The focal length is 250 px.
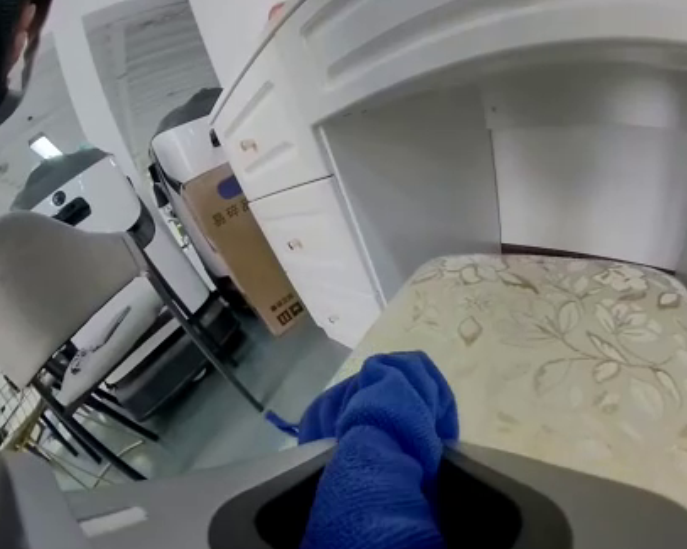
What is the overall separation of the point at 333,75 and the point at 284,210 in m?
0.314

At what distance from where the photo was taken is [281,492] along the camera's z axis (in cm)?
5.9

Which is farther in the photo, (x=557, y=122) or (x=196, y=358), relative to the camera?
(x=196, y=358)

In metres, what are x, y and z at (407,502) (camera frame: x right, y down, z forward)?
(0.016, 0.067, 0.057)

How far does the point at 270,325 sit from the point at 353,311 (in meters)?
0.564

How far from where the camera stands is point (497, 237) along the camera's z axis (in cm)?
78.0

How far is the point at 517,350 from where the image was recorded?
114mm

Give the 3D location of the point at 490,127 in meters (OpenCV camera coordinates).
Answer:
(0.409, -0.451, 0.639)

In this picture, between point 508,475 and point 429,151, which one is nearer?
point 508,475

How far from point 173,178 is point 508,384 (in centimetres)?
149.3

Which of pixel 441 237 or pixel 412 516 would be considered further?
pixel 441 237

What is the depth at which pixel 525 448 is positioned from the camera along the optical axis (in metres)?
0.073

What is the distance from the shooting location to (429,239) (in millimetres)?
536

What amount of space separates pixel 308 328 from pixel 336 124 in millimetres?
787

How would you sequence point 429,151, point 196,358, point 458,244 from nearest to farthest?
point 429,151, point 458,244, point 196,358

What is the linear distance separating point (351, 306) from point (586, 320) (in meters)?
0.494

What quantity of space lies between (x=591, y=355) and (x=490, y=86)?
0.794 m

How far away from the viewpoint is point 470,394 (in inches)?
4.24

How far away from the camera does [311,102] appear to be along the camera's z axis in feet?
1.041

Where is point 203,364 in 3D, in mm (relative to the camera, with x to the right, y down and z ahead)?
(-606, 358, 1013)

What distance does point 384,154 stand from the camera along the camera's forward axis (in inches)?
16.40

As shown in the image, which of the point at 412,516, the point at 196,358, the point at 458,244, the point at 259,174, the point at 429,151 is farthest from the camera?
the point at 196,358

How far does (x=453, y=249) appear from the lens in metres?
0.607
